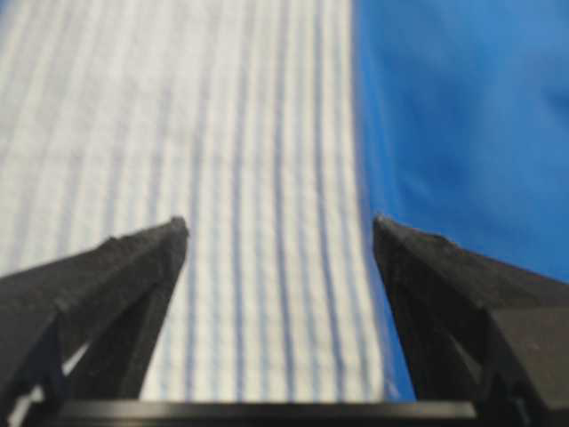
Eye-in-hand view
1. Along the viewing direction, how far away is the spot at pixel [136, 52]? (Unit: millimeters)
Approximately 438 millimeters.
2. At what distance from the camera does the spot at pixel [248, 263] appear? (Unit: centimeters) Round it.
Approximately 35 centimeters.
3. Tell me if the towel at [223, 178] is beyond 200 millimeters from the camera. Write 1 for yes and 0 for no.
1
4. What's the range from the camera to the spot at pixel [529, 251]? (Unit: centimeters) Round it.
36 centimeters from the camera.
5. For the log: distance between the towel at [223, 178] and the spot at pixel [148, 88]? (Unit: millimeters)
Around 99 millimeters.
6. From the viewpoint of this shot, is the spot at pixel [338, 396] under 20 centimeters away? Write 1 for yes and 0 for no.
0
